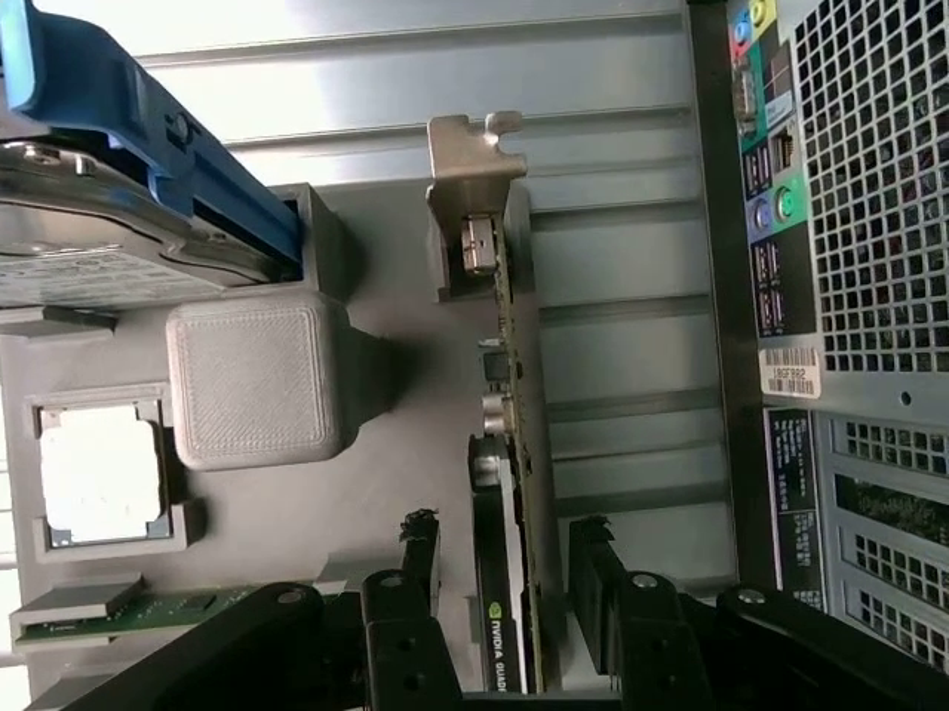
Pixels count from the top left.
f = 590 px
Question: Is the square silver processor chip near (97, 474) small enough across to fit a 3 centimeters opening?
a: No b: Yes
Answer: a

Question: Range to the blue rail near (223, 178)?
a: 13.4 centimeters b: 21.1 centimeters
Answer: a

Question: Farther one, the square silver processor chip near (97, 474) or the gpu near (519, 372)?
a: the square silver processor chip b: the gpu
Answer: a

